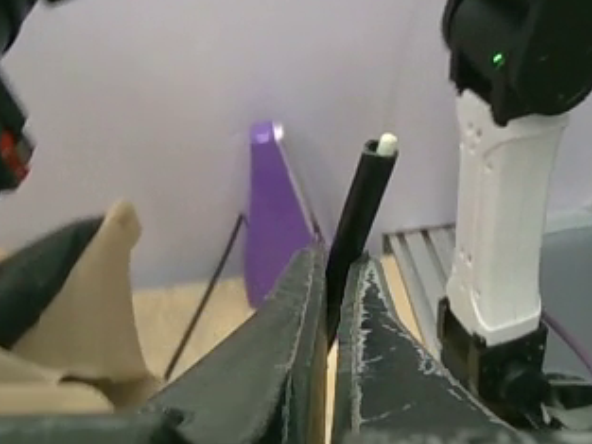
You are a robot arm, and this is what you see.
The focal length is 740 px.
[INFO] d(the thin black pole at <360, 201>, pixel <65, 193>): 74.0 cm
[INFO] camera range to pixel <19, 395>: 27.4 cm
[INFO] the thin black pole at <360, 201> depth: 13.3 cm
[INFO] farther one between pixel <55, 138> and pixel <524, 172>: Pixel <55, 138>
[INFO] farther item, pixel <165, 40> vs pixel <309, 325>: Pixel <165, 40>
